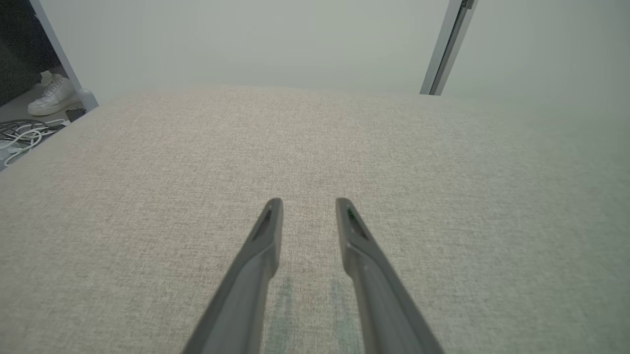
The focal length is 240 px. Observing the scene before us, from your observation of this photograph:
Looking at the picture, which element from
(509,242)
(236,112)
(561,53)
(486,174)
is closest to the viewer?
(509,242)

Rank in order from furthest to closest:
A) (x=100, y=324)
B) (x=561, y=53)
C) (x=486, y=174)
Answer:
1. (x=561, y=53)
2. (x=486, y=174)
3. (x=100, y=324)

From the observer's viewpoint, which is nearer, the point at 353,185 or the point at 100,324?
the point at 100,324

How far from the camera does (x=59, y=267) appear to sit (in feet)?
0.471

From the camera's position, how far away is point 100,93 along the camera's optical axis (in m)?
0.659

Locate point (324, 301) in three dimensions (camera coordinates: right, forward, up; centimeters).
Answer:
(0.6, 13.4, -7.2)

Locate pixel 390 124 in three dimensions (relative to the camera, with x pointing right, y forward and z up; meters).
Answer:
(0.089, 0.281, 0.055)

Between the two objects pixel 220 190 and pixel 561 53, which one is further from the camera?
pixel 561 53

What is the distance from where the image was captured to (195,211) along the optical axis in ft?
0.575

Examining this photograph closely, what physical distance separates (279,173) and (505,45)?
0.671 metres

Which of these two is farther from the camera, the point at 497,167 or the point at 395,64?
the point at 395,64

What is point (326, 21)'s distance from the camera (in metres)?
0.535

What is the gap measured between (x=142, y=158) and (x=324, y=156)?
16.8cm

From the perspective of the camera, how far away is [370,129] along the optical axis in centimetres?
26.7

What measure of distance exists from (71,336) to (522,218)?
29.7 centimetres

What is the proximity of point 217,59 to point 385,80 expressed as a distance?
0.424 meters

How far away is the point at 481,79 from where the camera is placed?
0.616 metres

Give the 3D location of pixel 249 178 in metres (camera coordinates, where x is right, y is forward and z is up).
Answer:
(-0.053, 0.201, -0.006)

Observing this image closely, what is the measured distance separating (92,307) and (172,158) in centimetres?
12.8

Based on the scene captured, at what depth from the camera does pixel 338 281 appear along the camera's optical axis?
0.142 meters

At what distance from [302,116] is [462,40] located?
0.513 m

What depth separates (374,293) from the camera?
6.3 cm

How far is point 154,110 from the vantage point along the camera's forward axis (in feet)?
0.993
